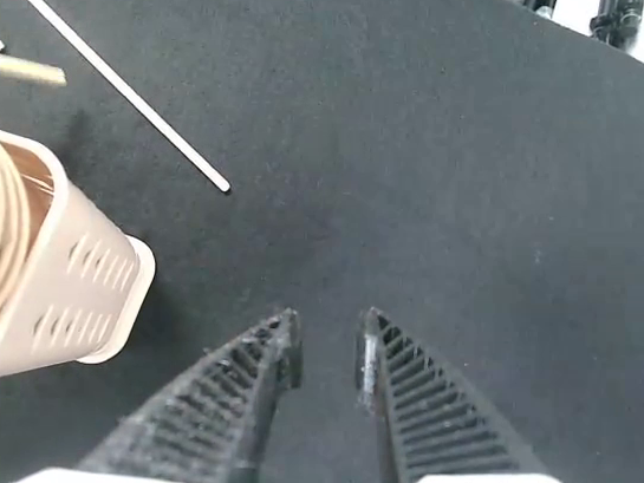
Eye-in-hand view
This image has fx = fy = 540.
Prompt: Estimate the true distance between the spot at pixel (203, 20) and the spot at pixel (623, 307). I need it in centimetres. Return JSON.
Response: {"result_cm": 31.5}

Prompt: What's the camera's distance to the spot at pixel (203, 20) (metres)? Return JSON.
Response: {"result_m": 0.328}

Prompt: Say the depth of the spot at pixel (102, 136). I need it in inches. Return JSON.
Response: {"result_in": 12.3}

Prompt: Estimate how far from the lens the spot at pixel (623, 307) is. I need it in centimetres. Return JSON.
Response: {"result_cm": 33.6}

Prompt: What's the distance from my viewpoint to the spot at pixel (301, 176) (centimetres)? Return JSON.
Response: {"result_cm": 32.2}

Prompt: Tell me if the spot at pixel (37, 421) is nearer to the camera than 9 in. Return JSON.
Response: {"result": false}

